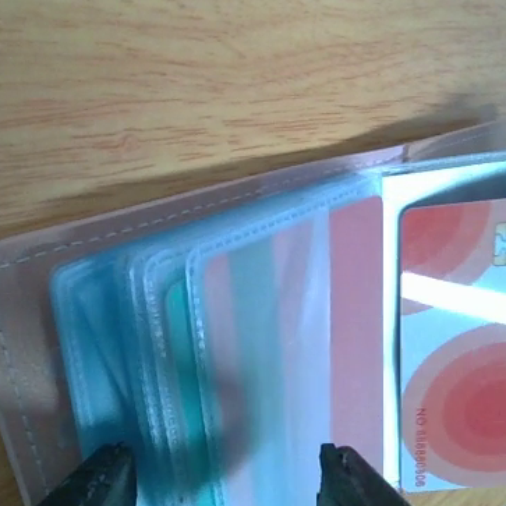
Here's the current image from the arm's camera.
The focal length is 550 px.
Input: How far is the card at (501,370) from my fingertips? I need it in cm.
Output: 8.5 cm
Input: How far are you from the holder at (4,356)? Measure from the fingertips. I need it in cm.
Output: 4.3 cm
